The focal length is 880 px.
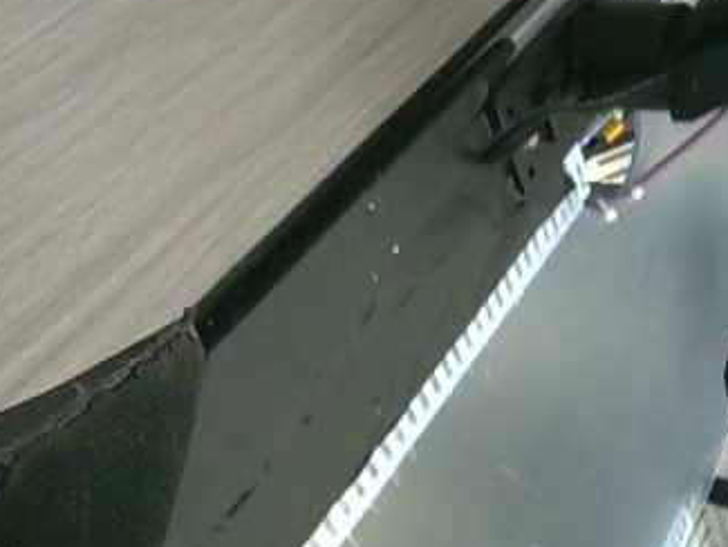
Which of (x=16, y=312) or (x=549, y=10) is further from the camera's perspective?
(x=549, y=10)

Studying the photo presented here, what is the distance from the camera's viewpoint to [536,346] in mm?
525

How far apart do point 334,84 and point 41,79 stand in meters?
0.127

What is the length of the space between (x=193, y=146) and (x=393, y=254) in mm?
122

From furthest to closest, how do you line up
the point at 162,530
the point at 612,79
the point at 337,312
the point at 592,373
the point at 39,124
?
1. the point at 592,373
2. the point at 612,79
3. the point at 337,312
4. the point at 39,124
5. the point at 162,530

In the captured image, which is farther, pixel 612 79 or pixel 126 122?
pixel 612 79

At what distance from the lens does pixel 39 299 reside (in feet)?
0.975

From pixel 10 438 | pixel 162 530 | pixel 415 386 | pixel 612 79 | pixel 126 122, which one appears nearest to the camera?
pixel 10 438

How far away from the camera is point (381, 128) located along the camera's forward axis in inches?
16.00

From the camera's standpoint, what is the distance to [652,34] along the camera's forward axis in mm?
453

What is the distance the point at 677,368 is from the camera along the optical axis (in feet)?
2.277

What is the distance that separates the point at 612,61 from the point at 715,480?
49.4cm

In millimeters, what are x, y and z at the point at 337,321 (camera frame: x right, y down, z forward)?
(-11, 21, 397)

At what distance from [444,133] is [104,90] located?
0.597 feet

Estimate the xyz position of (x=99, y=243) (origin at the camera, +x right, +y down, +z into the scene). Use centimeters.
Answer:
(-8.7, -1.1, 30.9)

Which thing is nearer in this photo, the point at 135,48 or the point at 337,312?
the point at 135,48

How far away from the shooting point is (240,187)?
0.348m

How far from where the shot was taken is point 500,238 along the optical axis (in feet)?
1.571

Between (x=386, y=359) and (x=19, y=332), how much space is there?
17.7cm

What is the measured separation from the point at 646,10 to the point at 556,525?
333 mm

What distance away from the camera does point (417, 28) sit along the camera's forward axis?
40.8 centimetres

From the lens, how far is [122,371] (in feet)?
0.397

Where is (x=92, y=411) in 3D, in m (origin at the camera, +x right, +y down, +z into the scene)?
(-0.032, 0.016, 0.111)
